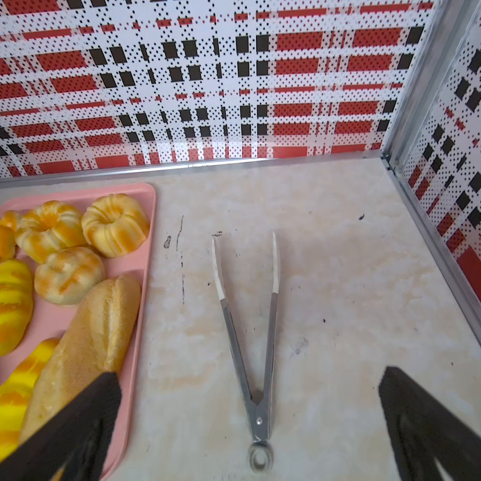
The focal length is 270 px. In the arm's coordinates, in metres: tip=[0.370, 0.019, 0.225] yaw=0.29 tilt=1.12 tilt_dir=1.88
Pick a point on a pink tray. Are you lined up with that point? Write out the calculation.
Pink tray: at (52, 321)
Spot straight below the gripper: (253, 433)
Offset right in the image ≈ -0.251 m
Offset up in the image ≈ 0.110 m
Image right, in the arm's axes = (cos(yaw), sin(yaw)) = (cos(0.29), sin(0.29)) = (0.958, 0.286)
Image up, in the arm's axes = (-sin(yaw), cos(yaw)) = (-0.286, 0.958)
Move = offset right × image right + offset up × image up = -0.251 × (0.958, 0.286) + 0.110 × (-0.286, 0.958) = (-0.272, 0.034) m
Goal = tip + move = (0.370, 0.019) + (-0.272, 0.034) = (0.098, 0.053) m
Distance to move = √((-0.272)² + 0.034²) = 0.274 m
Lined up (within 0.02 m)? 0.274 ≥ 0.02, so no
